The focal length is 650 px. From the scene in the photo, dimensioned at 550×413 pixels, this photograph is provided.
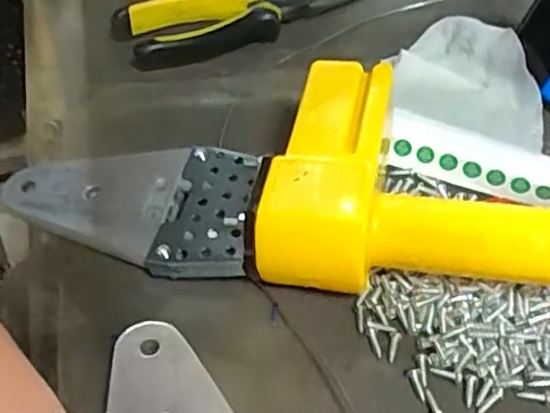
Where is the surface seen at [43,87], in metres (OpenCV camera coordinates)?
(-0.139, -0.071, 0.393)

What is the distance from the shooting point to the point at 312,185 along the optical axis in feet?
0.929

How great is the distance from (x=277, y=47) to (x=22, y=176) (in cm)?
18.8

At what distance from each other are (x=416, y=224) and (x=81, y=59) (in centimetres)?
24.1

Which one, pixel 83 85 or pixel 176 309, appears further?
pixel 83 85

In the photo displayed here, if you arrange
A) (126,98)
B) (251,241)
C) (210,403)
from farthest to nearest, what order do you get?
(126,98) > (251,241) > (210,403)

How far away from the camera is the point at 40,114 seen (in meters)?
0.377

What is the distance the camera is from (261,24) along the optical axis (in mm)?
431

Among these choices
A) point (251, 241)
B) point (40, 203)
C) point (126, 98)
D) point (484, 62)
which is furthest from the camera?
point (484, 62)

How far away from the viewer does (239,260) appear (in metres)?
0.288

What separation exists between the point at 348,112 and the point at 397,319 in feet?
0.323

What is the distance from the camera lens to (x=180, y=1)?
0.419 m

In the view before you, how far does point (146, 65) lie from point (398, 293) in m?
0.211

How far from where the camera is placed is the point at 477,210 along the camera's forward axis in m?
0.274

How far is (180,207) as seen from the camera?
0.310 meters

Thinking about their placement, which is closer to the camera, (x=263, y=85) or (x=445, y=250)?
(x=445, y=250)

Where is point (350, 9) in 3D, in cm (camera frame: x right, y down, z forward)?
(5.4, -14.0, 46.8)

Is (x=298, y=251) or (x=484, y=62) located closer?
(x=298, y=251)

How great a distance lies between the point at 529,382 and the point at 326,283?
98 millimetres

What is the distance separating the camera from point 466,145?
34.9 cm

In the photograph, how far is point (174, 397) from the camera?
0.255m

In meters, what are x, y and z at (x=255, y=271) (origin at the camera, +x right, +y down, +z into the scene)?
(-0.009, 0.030, 0.295)

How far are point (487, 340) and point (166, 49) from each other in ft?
0.806
